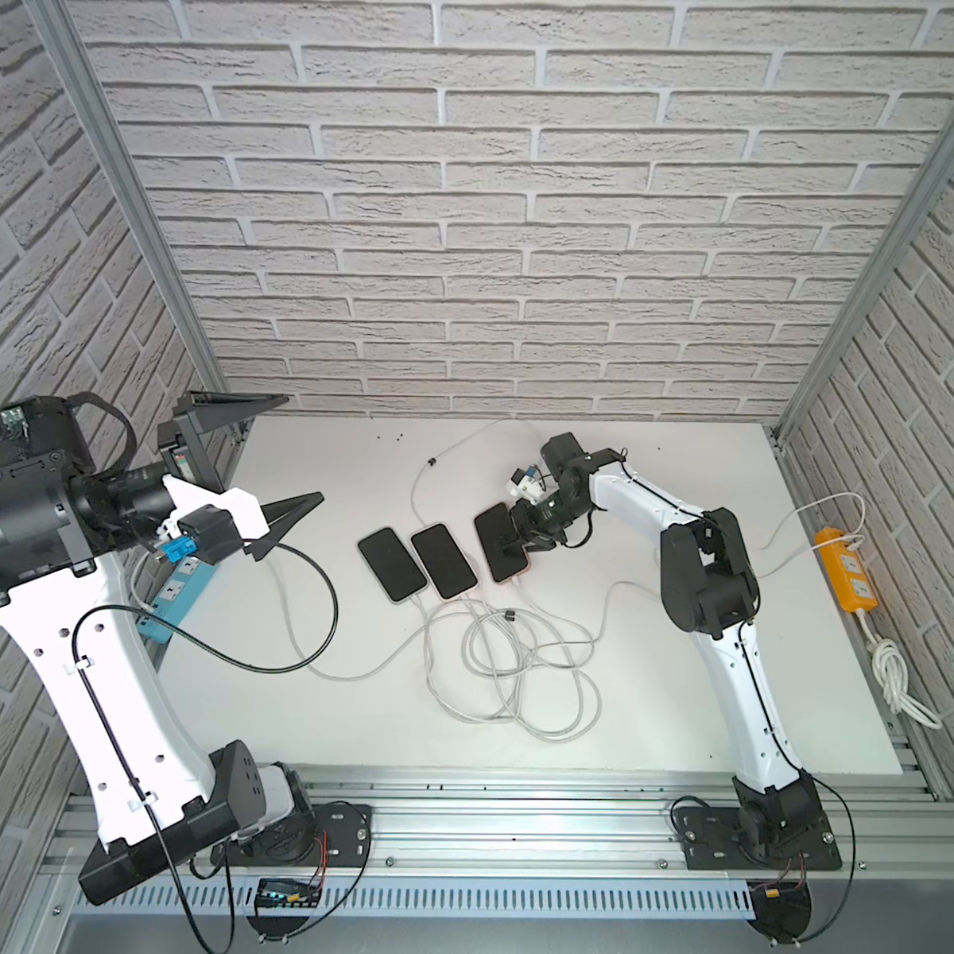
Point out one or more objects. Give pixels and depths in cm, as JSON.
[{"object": "long white charging cable", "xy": [537, 672], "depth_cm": 88.8}, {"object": "phone with pink case", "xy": [439, 553], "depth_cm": 101.8}]
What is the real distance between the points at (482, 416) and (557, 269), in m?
0.365
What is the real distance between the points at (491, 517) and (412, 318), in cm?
39.4
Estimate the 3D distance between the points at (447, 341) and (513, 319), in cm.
13.2
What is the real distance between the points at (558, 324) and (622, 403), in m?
0.254
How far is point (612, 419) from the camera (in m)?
1.251
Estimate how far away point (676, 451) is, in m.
1.206
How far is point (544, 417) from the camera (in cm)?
124.5
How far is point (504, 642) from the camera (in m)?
0.922
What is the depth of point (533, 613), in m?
0.952
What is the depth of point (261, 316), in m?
1.055
